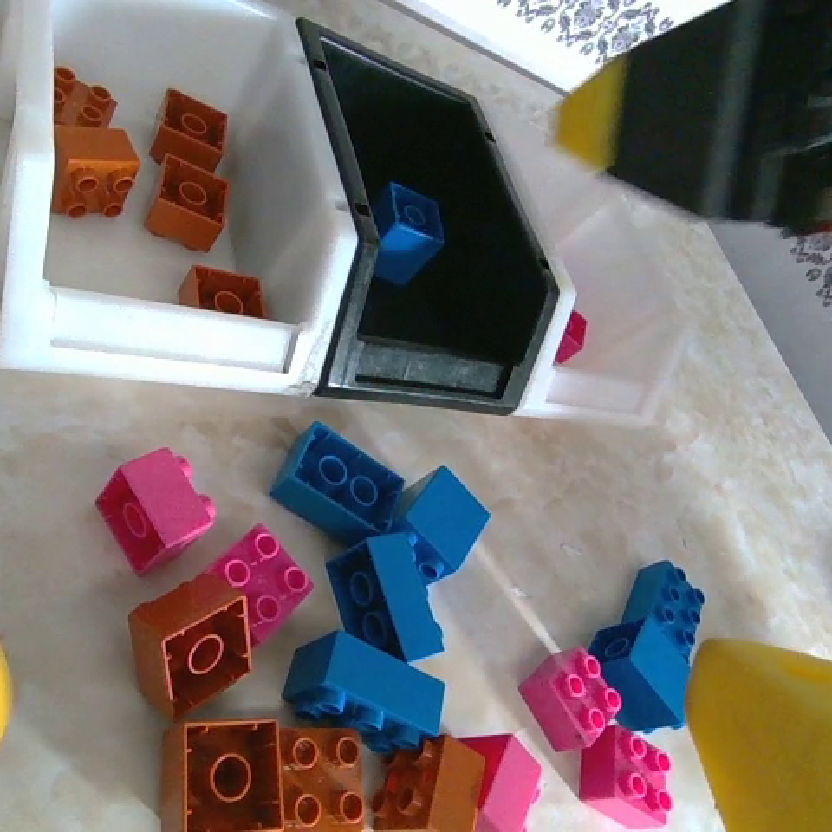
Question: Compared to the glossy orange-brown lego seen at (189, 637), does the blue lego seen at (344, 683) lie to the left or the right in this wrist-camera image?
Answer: right

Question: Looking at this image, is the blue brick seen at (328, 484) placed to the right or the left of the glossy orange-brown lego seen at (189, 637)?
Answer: right

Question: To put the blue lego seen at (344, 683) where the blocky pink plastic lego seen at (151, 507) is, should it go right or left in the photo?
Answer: left

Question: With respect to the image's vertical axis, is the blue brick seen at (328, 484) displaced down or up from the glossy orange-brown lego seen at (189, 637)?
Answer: up

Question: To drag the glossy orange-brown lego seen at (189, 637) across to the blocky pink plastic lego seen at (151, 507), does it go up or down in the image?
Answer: up

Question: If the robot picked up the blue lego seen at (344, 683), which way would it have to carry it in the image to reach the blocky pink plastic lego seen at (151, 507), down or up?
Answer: up

